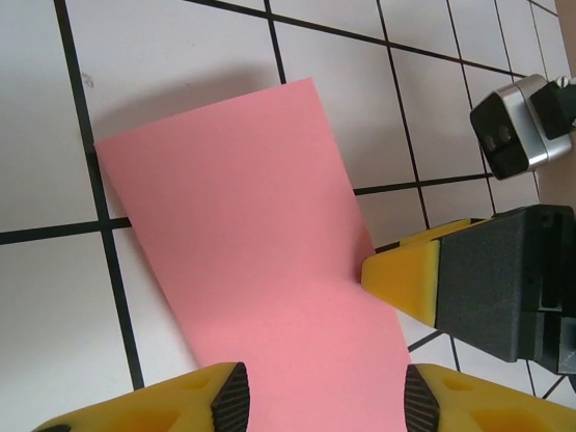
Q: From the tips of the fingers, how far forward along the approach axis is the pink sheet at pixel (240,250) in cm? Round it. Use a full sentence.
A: Moving straight along its axis, the tool tip reaches the level of the pink sheet at pixel (240,250) after 8cm.
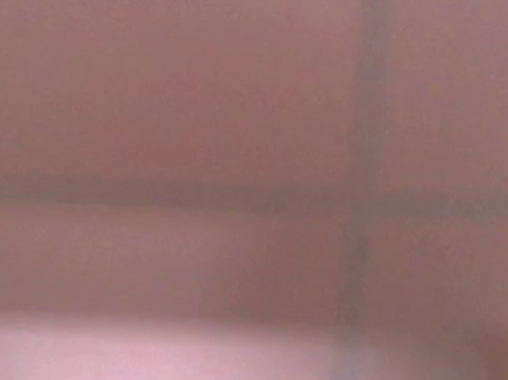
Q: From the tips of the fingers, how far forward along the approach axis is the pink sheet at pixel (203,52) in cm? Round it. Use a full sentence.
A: Moving straight along its axis, the tool tip reaches the level of the pink sheet at pixel (203,52) after 2cm.
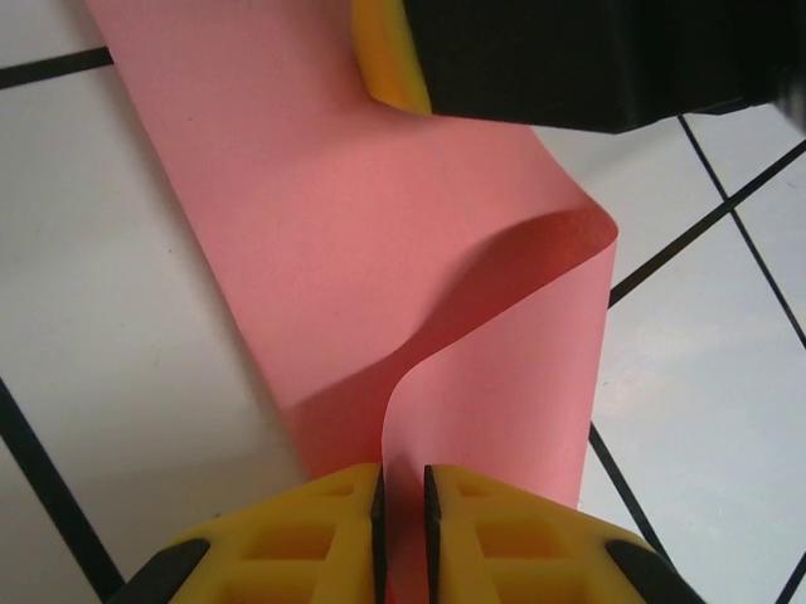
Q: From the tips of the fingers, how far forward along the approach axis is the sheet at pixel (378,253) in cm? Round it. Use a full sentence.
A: Moving straight along its axis, the tool tip reaches the level of the sheet at pixel (378,253) after 3cm.
